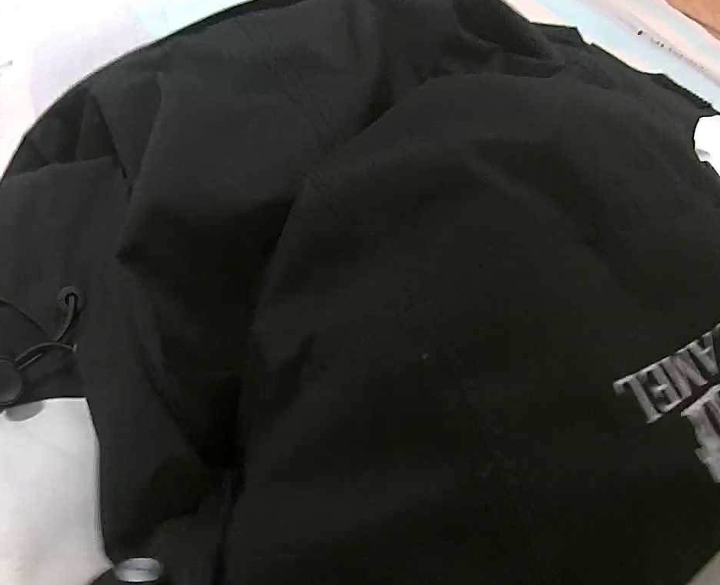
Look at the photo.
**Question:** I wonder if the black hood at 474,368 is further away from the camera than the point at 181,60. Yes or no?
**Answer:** No

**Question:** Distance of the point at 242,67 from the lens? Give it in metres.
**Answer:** That's 0.14 metres.

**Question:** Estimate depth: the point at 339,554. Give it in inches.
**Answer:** Close to 2 inches.

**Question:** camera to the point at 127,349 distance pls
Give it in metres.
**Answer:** About 0.10 metres.

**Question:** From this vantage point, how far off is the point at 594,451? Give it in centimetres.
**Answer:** 6 centimetres, roughly.

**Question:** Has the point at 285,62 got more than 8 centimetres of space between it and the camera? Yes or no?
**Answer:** Yes

